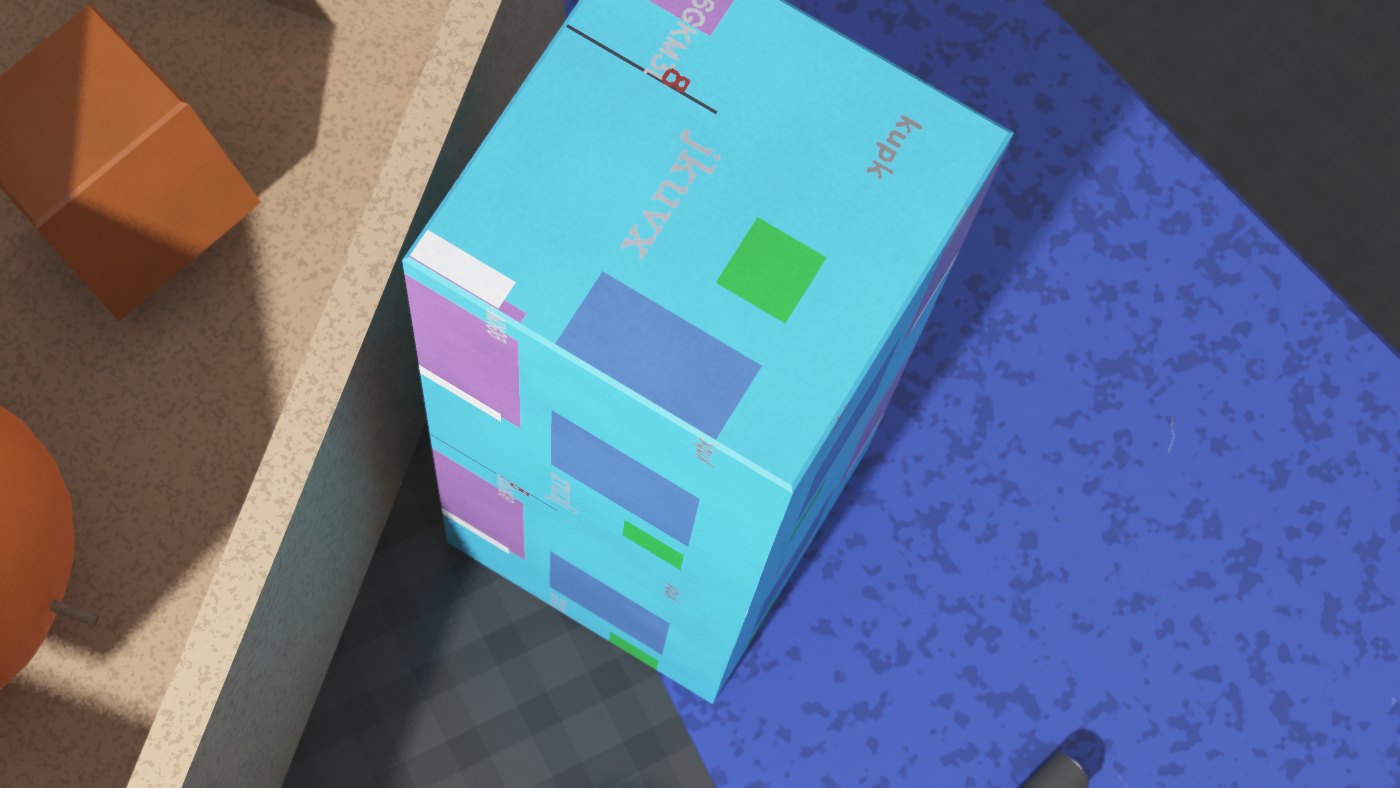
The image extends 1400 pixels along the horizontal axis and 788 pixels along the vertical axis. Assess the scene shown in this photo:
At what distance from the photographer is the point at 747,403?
408 millimetres

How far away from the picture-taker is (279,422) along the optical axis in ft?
1.600

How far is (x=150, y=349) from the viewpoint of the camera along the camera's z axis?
611 millimetres

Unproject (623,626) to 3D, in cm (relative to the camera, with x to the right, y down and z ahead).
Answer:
(-1.7, 5.2, 57.6)

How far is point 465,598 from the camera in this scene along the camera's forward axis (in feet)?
1.975

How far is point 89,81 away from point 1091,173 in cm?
24.1

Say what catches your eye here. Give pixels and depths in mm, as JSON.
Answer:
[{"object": "box", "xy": [682, 310], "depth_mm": 412}]

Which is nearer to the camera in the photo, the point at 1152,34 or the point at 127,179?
the point at 127,179

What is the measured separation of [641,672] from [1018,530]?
9.6 centimetres

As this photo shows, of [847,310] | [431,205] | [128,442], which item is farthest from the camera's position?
[128,442]

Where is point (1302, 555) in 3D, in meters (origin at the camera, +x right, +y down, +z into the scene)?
(0.143, 0.038, 0.617)

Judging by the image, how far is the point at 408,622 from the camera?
0.600m

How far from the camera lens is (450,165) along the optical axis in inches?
20.56

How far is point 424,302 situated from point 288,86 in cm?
22.0

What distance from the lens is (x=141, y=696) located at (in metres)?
0.588

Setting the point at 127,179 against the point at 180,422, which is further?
the point at 180,422

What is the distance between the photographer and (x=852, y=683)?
1.975 ft

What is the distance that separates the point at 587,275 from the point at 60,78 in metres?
0.213
